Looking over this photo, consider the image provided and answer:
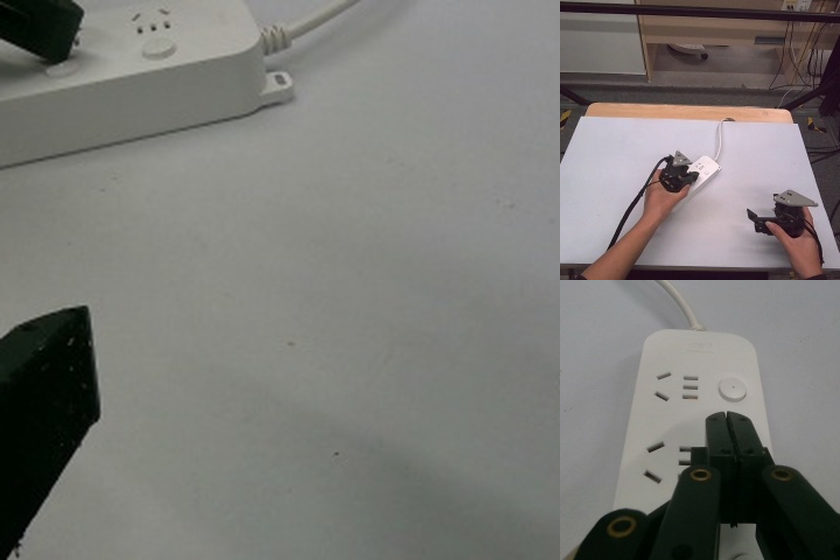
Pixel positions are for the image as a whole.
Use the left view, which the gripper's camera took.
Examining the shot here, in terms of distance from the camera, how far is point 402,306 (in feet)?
0.552

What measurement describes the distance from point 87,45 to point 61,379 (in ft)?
0.653

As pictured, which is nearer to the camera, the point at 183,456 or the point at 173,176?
the point at 183,456

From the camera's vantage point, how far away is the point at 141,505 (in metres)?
0.135

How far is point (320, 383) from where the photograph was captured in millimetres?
153

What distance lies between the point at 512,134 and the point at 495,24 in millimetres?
98

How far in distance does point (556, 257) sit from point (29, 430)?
0.172m

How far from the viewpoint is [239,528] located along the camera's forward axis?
130mm

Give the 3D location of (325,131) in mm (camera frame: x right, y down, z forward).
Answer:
(20, -67, 228)

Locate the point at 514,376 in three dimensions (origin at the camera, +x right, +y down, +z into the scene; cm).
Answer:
(7.0, 2.9, 15.1)

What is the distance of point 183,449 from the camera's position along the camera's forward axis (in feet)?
0.472

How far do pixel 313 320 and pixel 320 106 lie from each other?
0.120 m

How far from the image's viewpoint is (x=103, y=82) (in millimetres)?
209

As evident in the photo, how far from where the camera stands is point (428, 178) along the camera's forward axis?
0.205m

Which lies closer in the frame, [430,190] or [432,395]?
[432,395]

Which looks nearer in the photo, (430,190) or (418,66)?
(430,190)

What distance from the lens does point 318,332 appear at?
0.164 m
